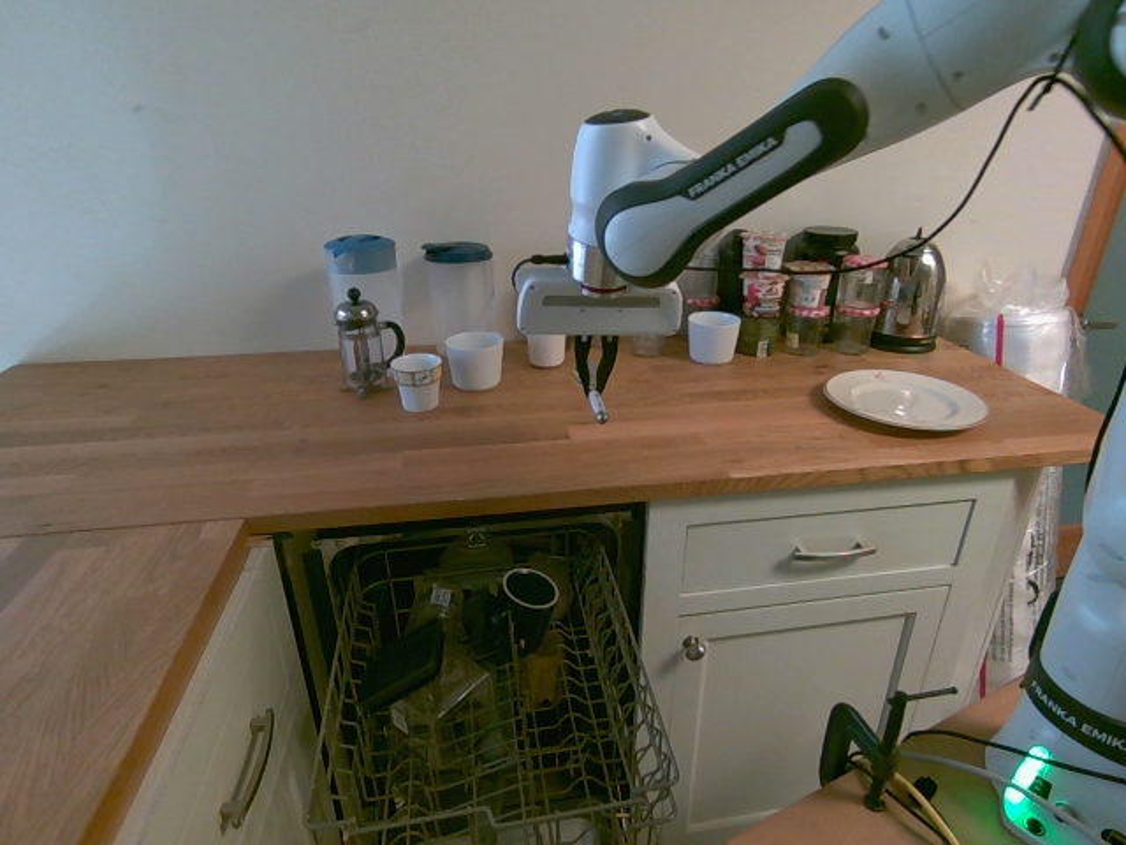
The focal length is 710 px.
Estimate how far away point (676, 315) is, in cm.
86.4
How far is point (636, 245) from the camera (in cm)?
65.7
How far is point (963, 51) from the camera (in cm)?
51.6
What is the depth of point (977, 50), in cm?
51.3
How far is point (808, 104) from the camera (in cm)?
55.8
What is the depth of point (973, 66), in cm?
52.1
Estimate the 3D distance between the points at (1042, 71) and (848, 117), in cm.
13.2
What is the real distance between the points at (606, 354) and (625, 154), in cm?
26.2
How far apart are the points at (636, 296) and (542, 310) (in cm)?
11.4
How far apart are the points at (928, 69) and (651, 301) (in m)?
0.385
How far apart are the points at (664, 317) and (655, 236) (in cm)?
22.8
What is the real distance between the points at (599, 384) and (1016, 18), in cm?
56.6
